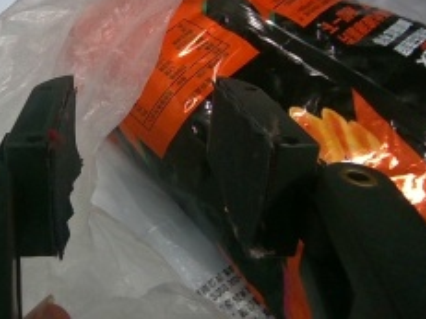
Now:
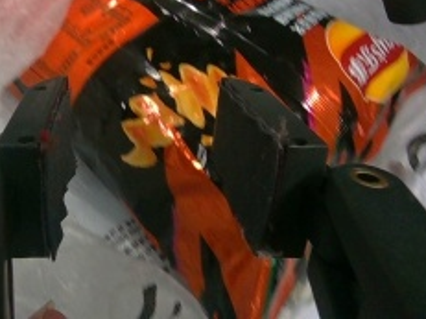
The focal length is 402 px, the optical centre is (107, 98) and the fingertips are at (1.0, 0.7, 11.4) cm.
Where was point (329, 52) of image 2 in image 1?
out of view
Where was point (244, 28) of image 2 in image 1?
[359, 62]
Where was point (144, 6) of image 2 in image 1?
[241, 37]
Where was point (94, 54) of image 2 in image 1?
[191, 93]
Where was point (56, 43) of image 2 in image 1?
[151, 83]
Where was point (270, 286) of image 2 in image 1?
out of view
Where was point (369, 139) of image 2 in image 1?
out of view
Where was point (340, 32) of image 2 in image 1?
out of view
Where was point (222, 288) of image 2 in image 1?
out of view
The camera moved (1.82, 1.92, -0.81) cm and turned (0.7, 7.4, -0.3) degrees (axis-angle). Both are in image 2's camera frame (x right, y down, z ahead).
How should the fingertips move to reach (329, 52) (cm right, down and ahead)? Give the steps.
Same point in image 1: out of view, so can't triangulate
Depth ≈ 17.2 cm
Right of the camera = (x - centre x) · depth / focal length = (329 - 107) · 17.2 / 402 = 9.5 cm
Down from the camera = (y - centre y) · depth / focal length = (52 - 98) · 17.2 / 402 = -2.0 cm
Offset = (right, down, depth) - fingertips = (9.5, -2.0, 17.2) - (1.0, 0.7, 11.4) = (8.5, -2.7, 5.8) cm
Would closing now pinch that exact spot? no
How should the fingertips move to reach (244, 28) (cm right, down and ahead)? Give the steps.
Same point in image 1: (359, 62)
Lens distortion: small
Corrected for the turn = (359, 62) rotated by (-0.7, -7.4, 0.3) degrees = (292, 70)
Parallax in x = 292 - 244 = 48 px
Pixels from centre = 292 - 107 = 185 px
Depth = (focal length · move right - pixels from centre · move ahead) / parallax = (402 · 1.82 - 185 · (-0.81)) / 48 = (731.64 - (-149.85)) / 48 = 881.49 / 48 = 18.4 cm
Right of the camera = (x - centre x) · depth / focal length = (244 - 107) · 18.4 / 402 = 6.3 cm
Down from the camera = (y - centre y) · depth / focal length = (28 - 98) · 18.4 / 402 = -3.2 cm
Offset = (right, down, depth) - fingertips = (6.3, -3.2, 18.4) - (1.0, 0.7, 11.4) = (5.3, -3.9, 7.0) cm
Would closing now pinch that exact spot? no
